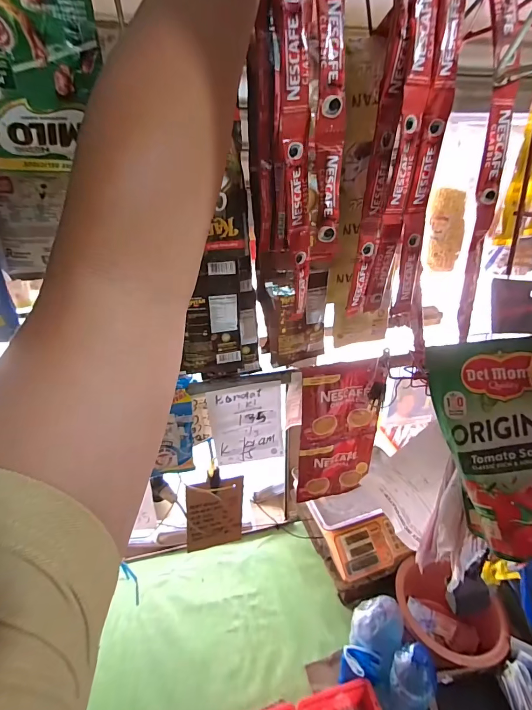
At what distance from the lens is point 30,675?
4.39 inches

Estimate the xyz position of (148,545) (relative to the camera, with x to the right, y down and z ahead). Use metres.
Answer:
(-0.431, 0.696, 1.255)

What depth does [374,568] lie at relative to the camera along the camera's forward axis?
3.082 feet

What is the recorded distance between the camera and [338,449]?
576 mm

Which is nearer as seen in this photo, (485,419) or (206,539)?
(485,419)

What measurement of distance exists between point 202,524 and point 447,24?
37.16 inches

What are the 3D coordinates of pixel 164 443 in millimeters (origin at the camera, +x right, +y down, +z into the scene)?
(-137, 120, 464)

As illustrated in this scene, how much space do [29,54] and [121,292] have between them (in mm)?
188

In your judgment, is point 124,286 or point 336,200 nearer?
point 124,286

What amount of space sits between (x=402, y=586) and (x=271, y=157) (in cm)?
104.5

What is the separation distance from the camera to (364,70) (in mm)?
337

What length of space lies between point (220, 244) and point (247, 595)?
3.672ft

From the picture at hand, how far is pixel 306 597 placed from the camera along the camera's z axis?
1.051 metres

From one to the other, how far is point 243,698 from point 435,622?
568 millimetres

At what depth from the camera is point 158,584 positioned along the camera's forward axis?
43.72 inches

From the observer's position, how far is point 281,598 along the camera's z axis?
105.2 cm

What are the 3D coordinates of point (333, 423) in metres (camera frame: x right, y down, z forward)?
(0.106, 0.108, 0.537)

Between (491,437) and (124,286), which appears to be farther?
(491,437)

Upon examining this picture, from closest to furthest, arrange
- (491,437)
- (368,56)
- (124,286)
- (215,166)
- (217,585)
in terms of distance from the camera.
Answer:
(124,286) < (215,166) < (491,437) < (368,56) < (217,585)

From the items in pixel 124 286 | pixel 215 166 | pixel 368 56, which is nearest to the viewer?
pixel 124 286

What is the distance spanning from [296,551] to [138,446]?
47.77 inches

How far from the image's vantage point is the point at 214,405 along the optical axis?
1.589 ft

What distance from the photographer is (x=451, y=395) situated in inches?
10.50
